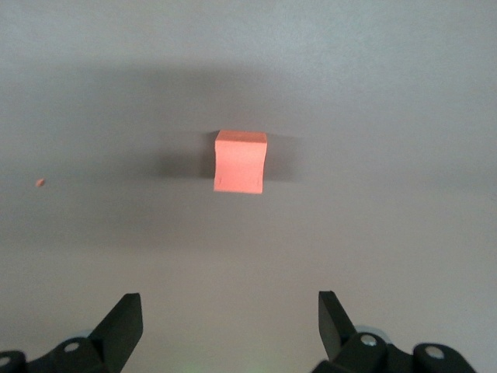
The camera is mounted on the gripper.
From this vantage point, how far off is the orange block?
about 0.35 metres

